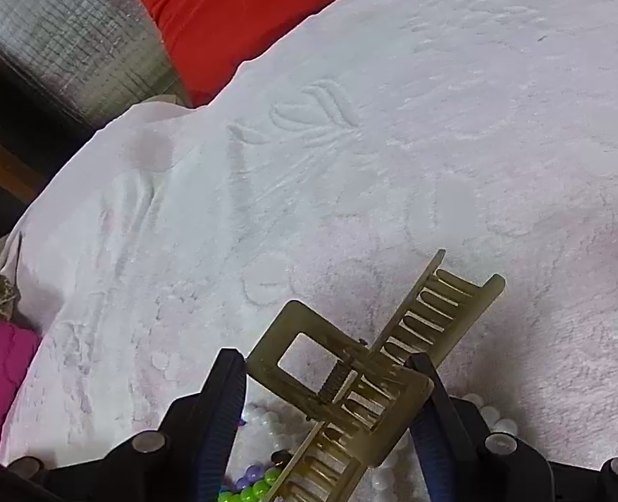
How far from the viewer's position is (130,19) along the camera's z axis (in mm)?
814

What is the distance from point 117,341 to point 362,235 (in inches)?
10.47

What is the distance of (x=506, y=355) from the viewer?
16.4cm

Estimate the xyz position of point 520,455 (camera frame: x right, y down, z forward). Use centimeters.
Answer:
(4.1, 4.0, 7.1)

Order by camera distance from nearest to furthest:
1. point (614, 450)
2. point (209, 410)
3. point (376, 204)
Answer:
point (209, 410) < point (614, 450) < point (376, 204)

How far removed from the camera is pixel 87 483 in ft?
0.224

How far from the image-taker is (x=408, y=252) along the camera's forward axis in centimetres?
22.1

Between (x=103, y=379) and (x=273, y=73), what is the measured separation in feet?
1.264

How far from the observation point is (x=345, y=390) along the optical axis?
0.119 metres

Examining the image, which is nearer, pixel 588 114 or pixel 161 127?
pixel 588 114

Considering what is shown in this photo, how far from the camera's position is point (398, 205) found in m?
0.241

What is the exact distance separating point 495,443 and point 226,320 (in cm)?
22.5

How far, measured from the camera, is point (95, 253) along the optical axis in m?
0.559

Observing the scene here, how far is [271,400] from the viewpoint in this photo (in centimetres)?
22.5

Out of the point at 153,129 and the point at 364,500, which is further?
the point at 153,129

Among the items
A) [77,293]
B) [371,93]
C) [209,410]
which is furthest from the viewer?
[77,293]

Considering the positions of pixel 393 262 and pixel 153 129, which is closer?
pixel 393 262

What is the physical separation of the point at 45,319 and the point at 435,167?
70.3 centimetres

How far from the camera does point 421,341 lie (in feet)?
0.461

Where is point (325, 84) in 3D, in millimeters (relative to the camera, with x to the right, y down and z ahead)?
(15, -153, 378)

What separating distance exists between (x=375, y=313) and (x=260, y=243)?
11.6 cm

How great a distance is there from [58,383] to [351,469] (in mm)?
444

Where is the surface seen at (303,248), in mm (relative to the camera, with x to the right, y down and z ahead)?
(-3, -1, 270)
